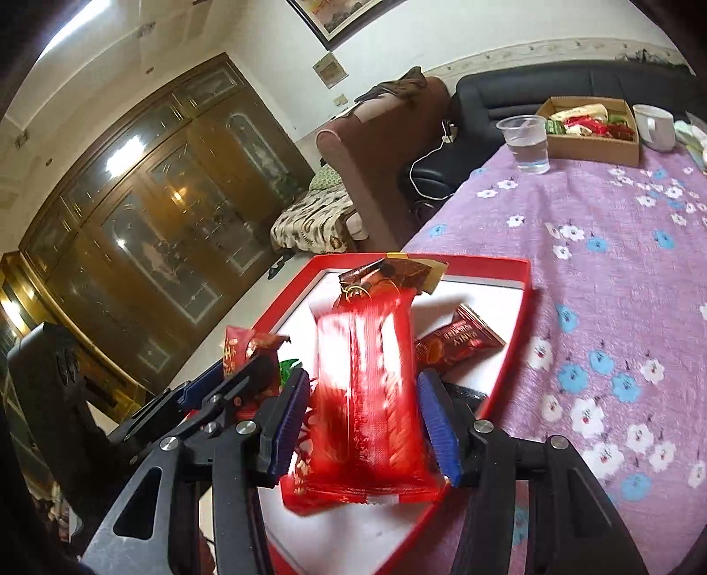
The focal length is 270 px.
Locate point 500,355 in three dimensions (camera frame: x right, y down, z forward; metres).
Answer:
(0.090, 0.033, 0.157)

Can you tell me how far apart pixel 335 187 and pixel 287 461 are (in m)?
2.41

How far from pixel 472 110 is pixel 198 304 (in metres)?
2.94

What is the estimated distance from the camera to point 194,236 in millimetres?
2377

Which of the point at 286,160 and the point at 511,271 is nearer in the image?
the point at 511,271

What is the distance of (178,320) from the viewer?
2.43 metres

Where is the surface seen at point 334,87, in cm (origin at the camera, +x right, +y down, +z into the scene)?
(-23.1, -191.1, 183.0)

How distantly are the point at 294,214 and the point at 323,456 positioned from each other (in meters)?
2.42

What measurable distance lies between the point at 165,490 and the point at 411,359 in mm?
106

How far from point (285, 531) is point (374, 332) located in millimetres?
158

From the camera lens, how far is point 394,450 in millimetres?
98

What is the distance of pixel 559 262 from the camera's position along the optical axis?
0.18m

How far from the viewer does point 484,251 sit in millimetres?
238

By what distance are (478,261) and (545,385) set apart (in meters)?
0.10

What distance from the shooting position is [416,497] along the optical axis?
0.302ft

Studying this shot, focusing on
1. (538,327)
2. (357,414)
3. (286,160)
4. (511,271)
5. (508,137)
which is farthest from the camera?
(286,160)

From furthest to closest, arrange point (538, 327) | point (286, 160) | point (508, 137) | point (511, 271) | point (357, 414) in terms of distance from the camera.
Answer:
point (286, 160) > point (508, 137) > point (511, 271) > point (538, 327) > point (357, 414)

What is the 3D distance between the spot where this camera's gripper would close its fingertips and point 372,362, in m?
0.01

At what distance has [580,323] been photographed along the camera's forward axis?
5.72 inches

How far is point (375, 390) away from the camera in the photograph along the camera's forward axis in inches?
4.52

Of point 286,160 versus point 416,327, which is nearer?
point 416,327

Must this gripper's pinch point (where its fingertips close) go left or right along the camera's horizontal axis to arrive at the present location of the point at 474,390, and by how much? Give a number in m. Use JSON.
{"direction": "right", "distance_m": 0.068}

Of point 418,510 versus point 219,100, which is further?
point 219,100

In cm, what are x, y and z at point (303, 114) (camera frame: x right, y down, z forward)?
(-61.9, -204.4, 235.6)

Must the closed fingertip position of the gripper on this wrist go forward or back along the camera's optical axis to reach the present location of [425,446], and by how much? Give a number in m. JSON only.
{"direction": "back", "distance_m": 0.031}

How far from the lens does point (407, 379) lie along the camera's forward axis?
0.370 feet

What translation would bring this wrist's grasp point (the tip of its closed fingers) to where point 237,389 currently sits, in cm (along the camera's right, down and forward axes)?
(-7.0, 1.1, 0.8)
